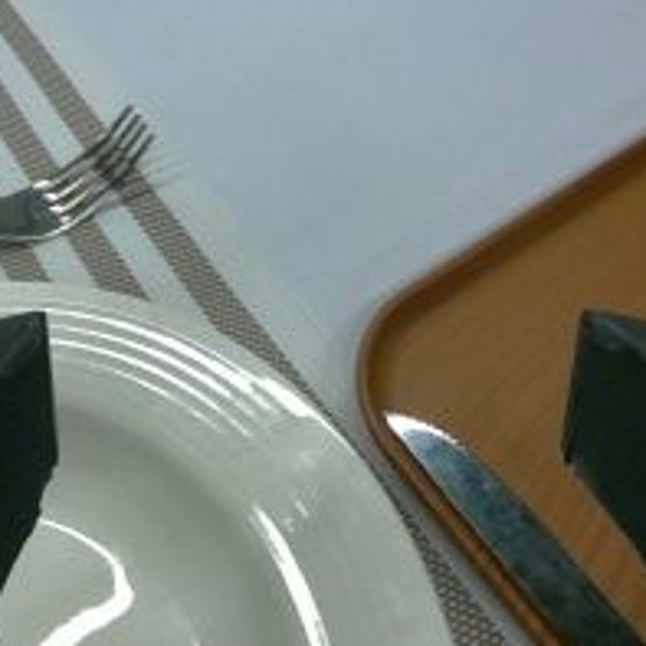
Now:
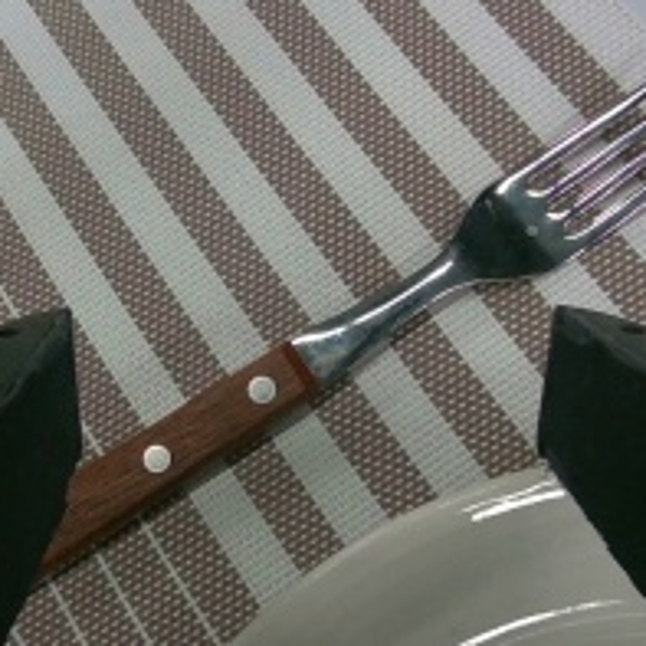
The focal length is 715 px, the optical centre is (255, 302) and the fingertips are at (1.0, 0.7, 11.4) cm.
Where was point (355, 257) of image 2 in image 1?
out of view
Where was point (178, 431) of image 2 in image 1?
out of view
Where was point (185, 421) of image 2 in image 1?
out of view
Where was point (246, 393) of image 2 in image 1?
out of view
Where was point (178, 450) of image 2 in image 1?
out of view
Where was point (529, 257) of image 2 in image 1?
[33, 227]
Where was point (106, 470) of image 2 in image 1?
out of view
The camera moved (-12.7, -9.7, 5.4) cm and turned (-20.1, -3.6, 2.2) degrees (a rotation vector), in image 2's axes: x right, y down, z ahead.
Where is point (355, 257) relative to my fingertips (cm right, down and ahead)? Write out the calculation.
In image 1: out of view, so can't triangulate
Estimated depth: about 16.7 cm
Right of the camera = (x - centre x) * depth / focal length = (355 - 255) * 16.7 / 715 = 2.3 cm
Down from the camera = (y - centre y) * depth / focal length = (257 - 302) * 16.7 / 715 = -1.1 cm
From the fingertips = (right, down, depth) - fingertips = (2.3, -1.1, 16.7) - (1.0, 0.7, 11.4) = (1.3, -1.8, 5.3) cm
Between the fingers? no
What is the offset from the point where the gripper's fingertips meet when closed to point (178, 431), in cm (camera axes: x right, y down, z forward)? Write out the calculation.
In image 1: out of view, so can't triangulate
Estimated depth: about 15.7 cm
Right of the camera = (x - centre x) * depth / focal length = (178 - 255) * 15.7 / 715 = -1.7 cm
Down from the camera = (y - centre y) * depth / focal length = (431 - 302) * 15.7 / 715 = 2.8 cm
From the fingertips = (right, down, depth) - fingertips = (-1.7, 2.8, 15.7) - (1.0, 0.7, 11.4) = (-2.7, 2.1, 4.3) cm
Between the fingers? no
